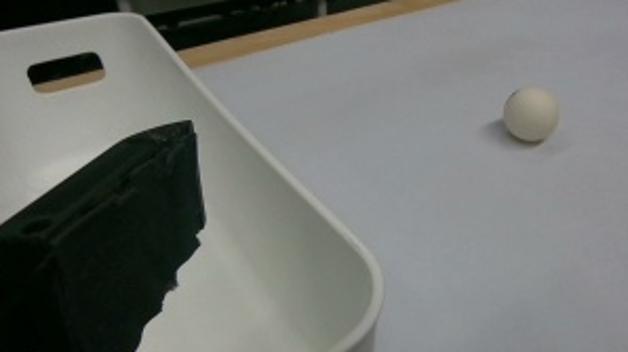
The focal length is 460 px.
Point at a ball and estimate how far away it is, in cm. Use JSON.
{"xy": [532, 114], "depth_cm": 32.3}
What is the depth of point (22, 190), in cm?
27.4
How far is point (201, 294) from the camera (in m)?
0.224
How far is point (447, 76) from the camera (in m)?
0.428
